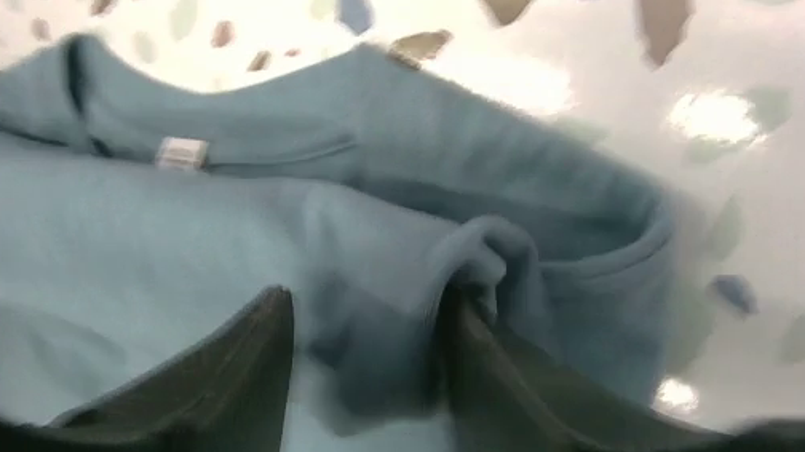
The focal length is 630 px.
The gripper tips — how far from the shirt near (138, 243)?
A) 3 inches
B) 5 inches
A
